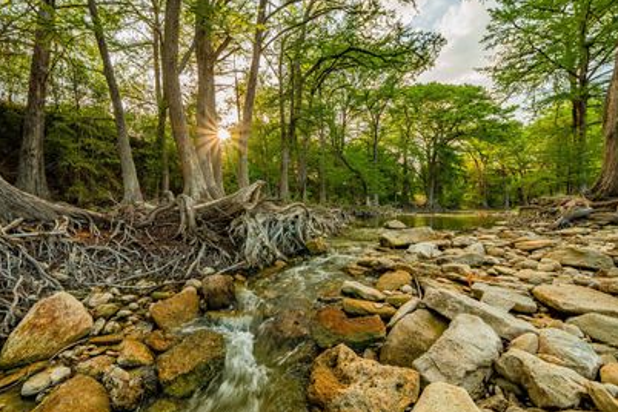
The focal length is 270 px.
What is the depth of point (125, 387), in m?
1.797
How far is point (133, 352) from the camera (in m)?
2.096
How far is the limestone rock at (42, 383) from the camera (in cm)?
185.6
